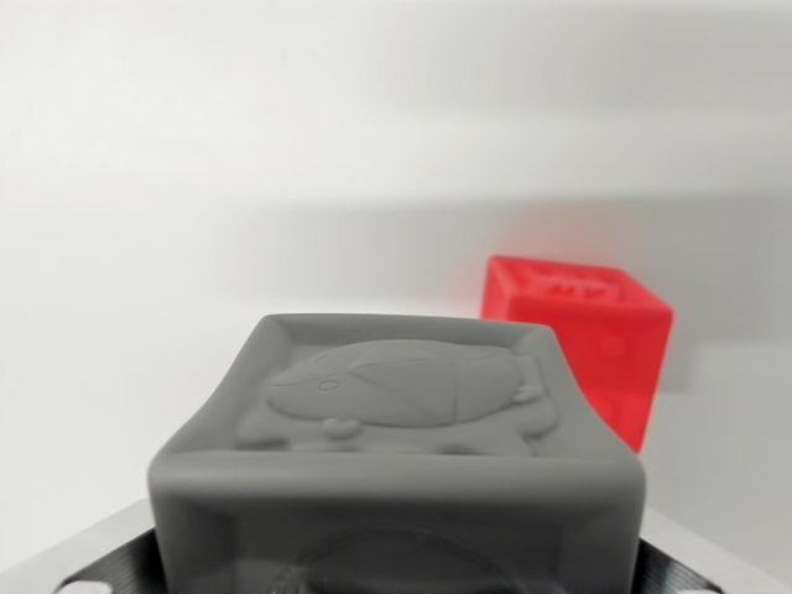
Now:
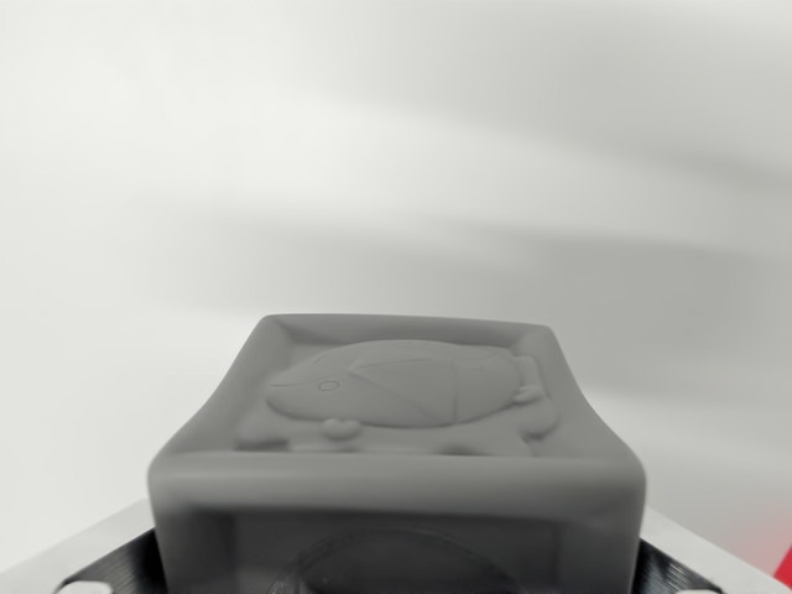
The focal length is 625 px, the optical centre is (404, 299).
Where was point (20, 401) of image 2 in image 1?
out of view
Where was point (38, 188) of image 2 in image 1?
out of view
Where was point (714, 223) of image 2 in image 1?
out of view
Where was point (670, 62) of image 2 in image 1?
out of view
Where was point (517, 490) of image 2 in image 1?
moved
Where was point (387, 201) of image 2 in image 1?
out of view
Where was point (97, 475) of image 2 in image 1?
out of view
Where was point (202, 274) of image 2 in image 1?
out of view
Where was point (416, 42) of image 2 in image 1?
out of view
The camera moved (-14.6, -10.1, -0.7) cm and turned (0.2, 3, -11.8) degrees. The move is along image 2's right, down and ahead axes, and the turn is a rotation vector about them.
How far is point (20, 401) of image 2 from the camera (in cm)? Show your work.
Same point in image 1: out of view, so can't triangulate
Depth ~ 25.0 cm
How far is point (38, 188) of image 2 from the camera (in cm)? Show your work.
Same point in image 1: out of view, so can't triangulate
Depth ~ 22.7 cm
